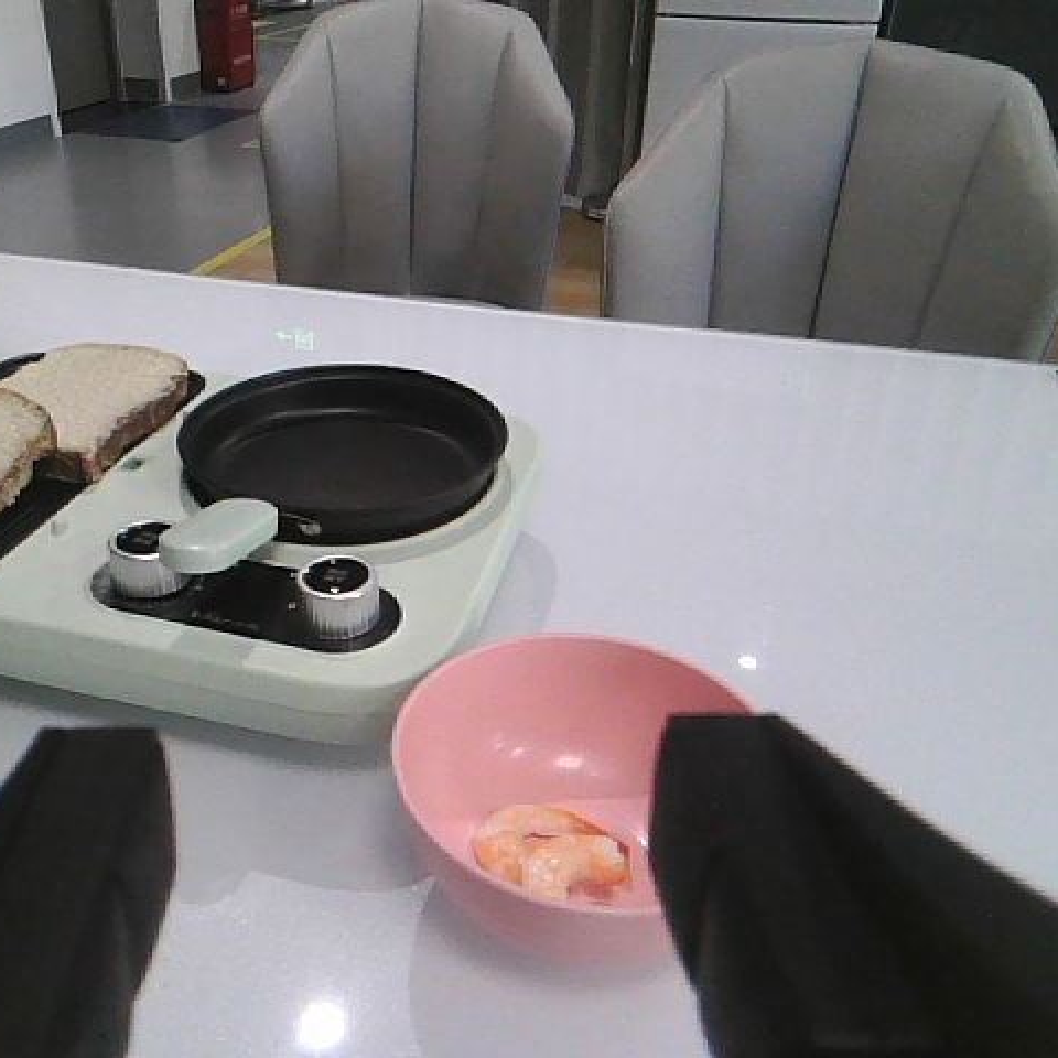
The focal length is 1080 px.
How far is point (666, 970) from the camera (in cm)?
35.8
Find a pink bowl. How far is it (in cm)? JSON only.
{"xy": [552, 717], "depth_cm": 41.4}
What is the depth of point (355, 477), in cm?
53.9
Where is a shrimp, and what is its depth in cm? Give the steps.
Position in the image: (547, 849)
Edges: (479, 827), (630, 877)
Size in the image = sqrt((630 - 479)**2 + (877 - 827)**2) = 159 px
Physical size ~ 5.7 cm
Distance = focal length * physical size / size in the image = 1080 * 5.7 / 159 = 38.7 cm
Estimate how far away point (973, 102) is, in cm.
114.4
